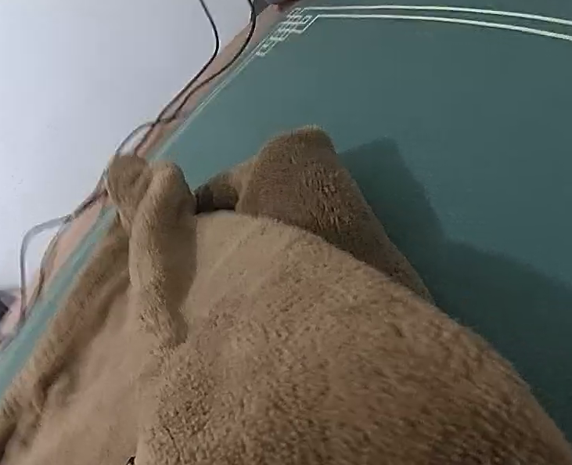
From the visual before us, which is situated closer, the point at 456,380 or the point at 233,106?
the point at 456,380

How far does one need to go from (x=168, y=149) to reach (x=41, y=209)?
166.2cm

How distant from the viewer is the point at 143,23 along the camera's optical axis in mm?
1733

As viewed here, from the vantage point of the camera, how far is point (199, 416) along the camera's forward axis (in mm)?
81

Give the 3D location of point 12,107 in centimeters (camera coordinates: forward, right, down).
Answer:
(167.3, -106.7, -56.0)

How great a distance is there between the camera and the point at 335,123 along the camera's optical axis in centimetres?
26.1

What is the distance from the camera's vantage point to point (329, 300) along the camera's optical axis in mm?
93

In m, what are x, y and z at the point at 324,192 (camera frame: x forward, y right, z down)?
(0.147, 0.012, -0.012)

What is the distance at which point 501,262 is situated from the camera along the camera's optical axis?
0.13 m

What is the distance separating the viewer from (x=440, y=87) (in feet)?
0.69

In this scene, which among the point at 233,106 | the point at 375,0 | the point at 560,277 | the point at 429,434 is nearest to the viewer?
the point at 429,434

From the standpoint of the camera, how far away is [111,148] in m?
1.88

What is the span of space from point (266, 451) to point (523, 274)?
92mm

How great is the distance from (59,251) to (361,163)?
54.8 centimetres

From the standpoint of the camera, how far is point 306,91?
31.7 centimetres

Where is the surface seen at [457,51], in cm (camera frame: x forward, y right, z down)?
(22.1, 8.5, -9.5)

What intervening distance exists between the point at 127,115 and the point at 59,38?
438 mm

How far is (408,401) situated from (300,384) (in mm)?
19

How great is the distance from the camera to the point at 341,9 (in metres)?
0.39

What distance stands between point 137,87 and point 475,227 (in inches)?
74.51

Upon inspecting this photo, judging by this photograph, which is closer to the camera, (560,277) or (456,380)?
(456,380)

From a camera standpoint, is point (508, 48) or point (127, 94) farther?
point (127, 94)

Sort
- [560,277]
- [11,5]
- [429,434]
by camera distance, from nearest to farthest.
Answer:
[429,434] → [560,277] → [11,5]
